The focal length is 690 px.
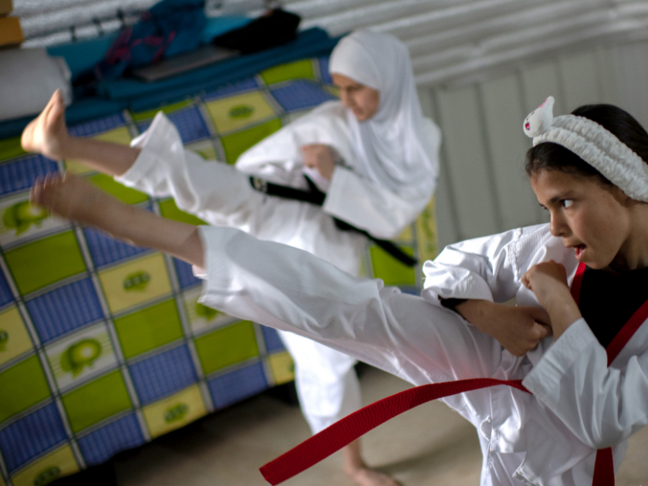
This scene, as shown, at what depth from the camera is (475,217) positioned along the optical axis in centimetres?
430

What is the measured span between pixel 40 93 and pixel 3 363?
95 cm

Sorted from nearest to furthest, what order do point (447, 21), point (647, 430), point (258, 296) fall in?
point (258, 296), point (647, 430), point (447, 21)

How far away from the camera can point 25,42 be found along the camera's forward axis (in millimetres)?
2995

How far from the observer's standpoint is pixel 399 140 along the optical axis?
2.45 m

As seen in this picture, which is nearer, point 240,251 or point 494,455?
point 240,251

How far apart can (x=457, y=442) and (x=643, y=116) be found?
2892 millimetres

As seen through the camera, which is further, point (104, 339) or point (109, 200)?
point (104, 339)

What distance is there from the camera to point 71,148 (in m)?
1.89

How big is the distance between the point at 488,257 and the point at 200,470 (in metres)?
1.73

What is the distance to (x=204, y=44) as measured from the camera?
299cm

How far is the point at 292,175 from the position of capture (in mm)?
2392

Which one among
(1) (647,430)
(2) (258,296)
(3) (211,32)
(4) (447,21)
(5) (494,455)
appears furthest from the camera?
(4) (447,21)

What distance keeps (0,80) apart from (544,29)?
309cm

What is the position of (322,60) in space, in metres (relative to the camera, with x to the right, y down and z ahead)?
(-0.01, -0.81, 3.01)

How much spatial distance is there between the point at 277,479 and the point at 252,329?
148 cm

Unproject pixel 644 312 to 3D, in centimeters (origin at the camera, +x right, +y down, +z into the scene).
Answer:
(63, 13, 131)

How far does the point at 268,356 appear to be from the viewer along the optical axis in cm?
288

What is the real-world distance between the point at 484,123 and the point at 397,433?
2167mm

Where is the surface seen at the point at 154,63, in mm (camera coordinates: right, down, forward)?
(-696, -740, 2853)

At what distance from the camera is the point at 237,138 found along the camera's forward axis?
275 cm

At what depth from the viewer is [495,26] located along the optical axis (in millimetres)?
3983

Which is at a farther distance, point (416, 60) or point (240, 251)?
point (416, 60)
